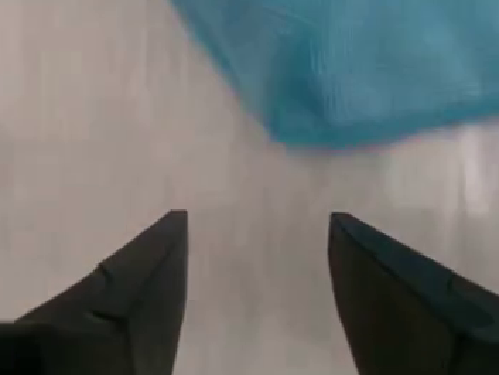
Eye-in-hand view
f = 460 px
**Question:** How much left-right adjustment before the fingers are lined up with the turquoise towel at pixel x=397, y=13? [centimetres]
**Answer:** Right by 4.2 cm.

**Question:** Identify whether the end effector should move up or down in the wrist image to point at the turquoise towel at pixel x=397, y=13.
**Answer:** Up.

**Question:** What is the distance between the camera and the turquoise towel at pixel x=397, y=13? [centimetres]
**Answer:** 13.5 cm.

